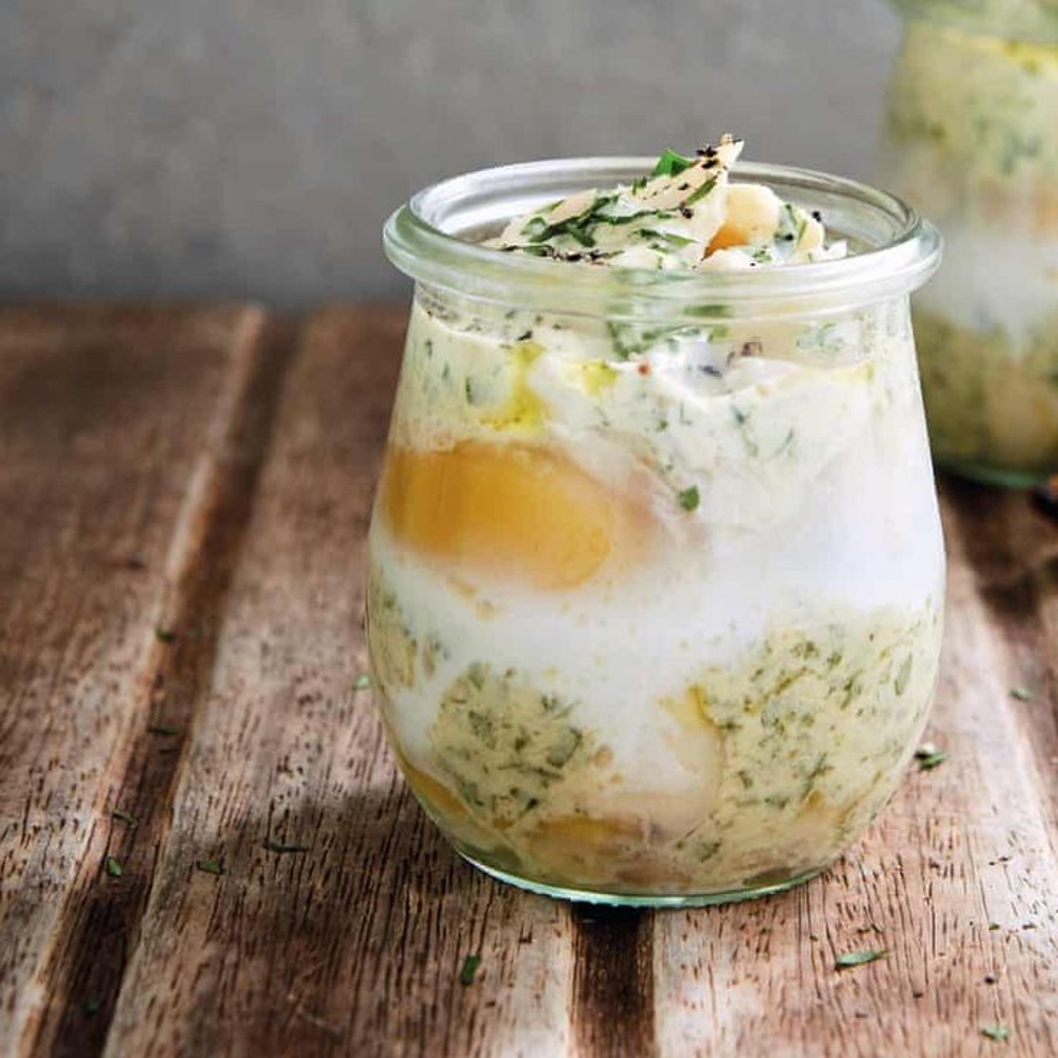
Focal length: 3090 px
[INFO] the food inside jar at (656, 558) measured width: 7 cm
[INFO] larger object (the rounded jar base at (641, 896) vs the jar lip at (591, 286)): the jar lip
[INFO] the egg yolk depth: 37 cm
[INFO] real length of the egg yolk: 3 cm
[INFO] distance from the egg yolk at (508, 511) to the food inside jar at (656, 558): 2 cm
